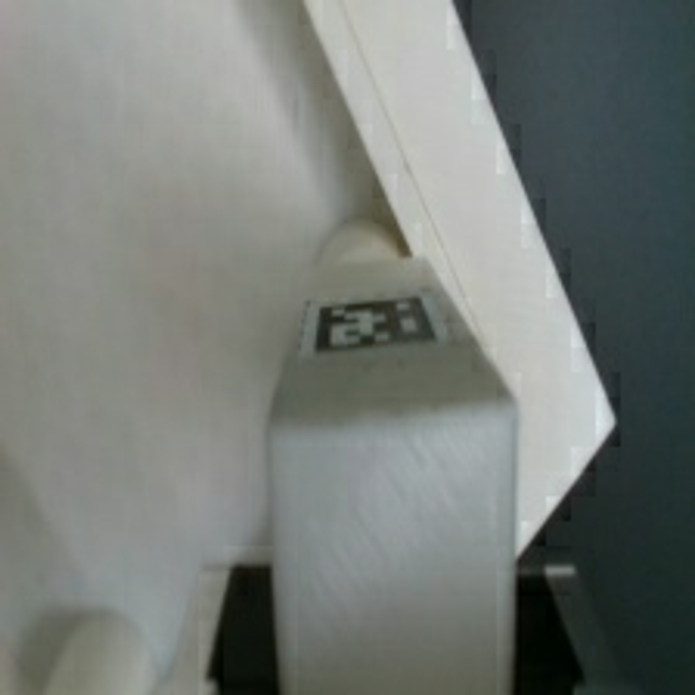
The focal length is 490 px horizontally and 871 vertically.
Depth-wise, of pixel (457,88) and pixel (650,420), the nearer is pixel (457,88).
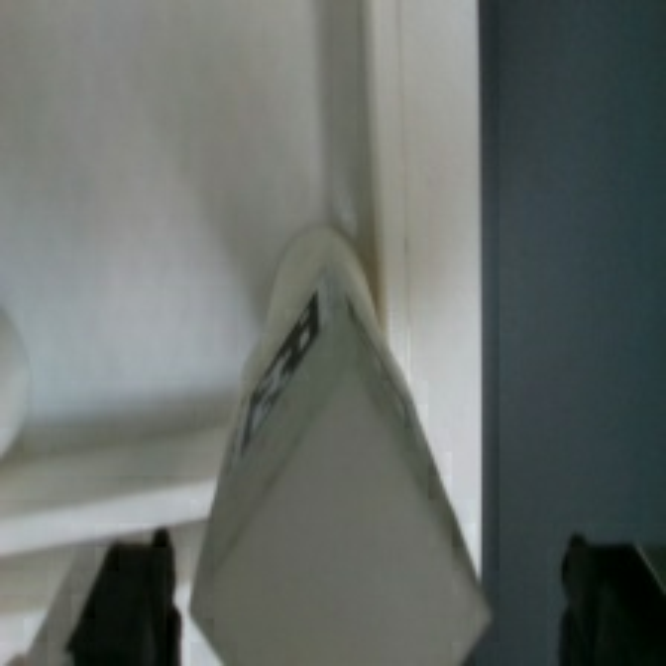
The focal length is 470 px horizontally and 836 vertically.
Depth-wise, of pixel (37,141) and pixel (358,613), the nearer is pixel (358,613).
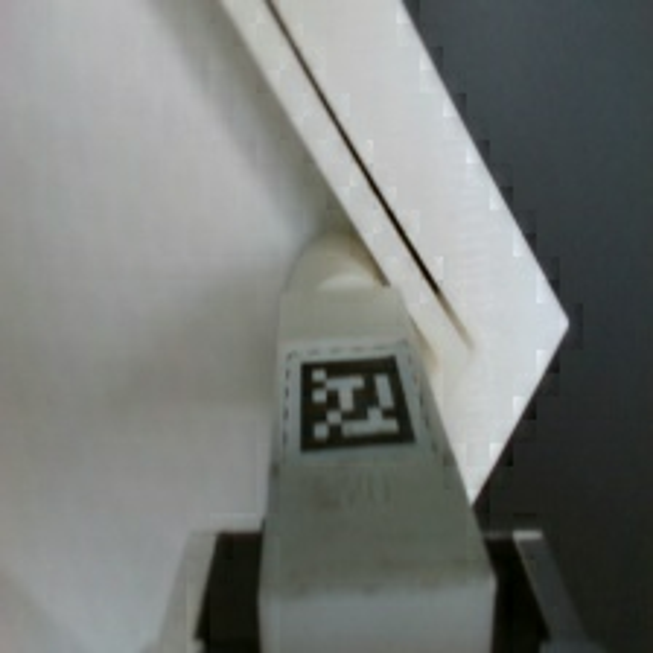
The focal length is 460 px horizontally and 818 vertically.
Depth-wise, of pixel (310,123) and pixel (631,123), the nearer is pixel (310,123).
